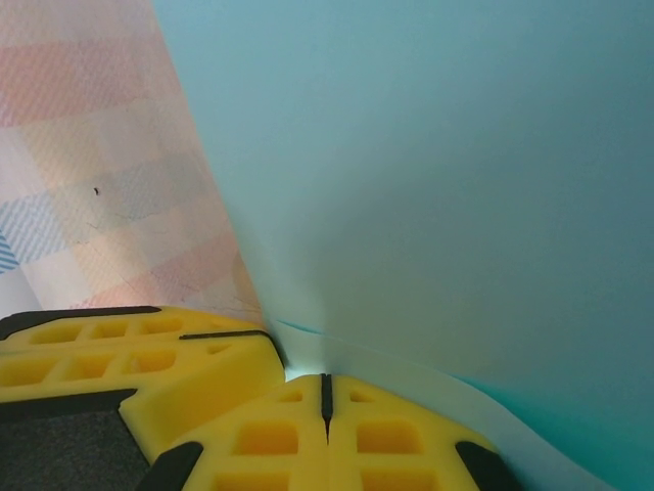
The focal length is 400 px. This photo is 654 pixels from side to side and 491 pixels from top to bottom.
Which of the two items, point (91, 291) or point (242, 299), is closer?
point (242, 299)

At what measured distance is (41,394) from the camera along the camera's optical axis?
0.244ft

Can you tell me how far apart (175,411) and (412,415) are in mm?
45

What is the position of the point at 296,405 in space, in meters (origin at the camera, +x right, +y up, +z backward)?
(-0.005, -0.030, -0.075)

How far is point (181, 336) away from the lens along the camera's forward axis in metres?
0.099

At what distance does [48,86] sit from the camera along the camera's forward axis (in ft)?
0.483

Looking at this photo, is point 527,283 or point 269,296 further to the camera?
point 269,296

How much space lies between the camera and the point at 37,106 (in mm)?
167

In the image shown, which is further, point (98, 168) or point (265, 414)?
point (98, 168)

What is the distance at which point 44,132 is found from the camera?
17.6 cm

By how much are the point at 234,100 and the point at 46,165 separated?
16.9 centimetres

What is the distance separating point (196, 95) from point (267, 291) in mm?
47

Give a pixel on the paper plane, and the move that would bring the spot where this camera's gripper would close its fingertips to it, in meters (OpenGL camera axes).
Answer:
(459,153), offset (0.016, 0.047, 0.042)

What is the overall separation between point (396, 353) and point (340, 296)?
0.050ft

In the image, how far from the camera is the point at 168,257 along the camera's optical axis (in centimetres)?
13.5

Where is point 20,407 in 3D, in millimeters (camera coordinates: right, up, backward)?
(-54, -29, -71)

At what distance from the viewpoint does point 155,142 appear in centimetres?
10.7

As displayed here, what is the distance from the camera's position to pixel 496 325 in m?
0.057
